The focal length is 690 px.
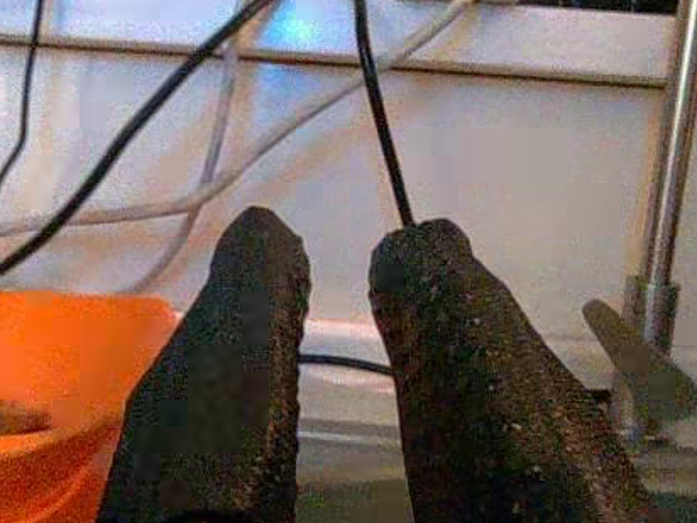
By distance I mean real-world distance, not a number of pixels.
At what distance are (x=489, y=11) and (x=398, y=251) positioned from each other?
12.64 inches

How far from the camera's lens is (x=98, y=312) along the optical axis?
0.34 meters

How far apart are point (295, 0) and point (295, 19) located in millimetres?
10

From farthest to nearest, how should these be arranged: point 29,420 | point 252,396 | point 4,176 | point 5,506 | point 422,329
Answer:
point 4,176 > point 29,420 > point 5,506 > point 422,329 > point 252,396

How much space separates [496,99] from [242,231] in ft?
1.12

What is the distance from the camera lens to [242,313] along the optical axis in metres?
0.07

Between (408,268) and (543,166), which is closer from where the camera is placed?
(408,268)

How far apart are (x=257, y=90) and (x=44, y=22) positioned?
0.13 meters

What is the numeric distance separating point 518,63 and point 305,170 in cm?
13.9

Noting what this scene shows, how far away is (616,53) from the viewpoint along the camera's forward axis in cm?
38.9

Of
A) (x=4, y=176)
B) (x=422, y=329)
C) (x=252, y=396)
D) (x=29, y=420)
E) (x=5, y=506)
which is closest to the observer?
(x=252, y=396)

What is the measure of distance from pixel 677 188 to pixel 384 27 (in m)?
0.18

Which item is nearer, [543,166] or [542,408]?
[542,408]

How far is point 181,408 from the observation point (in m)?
0.06

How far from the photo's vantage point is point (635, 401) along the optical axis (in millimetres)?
355

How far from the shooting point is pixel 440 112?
407 mm

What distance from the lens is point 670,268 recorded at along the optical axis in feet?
1.24

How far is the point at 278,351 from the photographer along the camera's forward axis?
0.07 metres

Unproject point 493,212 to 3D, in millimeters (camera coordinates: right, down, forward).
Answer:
(88, -31, 422)

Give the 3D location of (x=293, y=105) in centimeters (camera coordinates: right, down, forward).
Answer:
(-3.3, -9.3, 39.3)

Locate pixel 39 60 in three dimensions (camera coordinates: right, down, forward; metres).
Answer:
(-0.188, -0.122, 0.388)

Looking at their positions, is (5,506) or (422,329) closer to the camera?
(422,329)

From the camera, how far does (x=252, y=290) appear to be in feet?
0.26
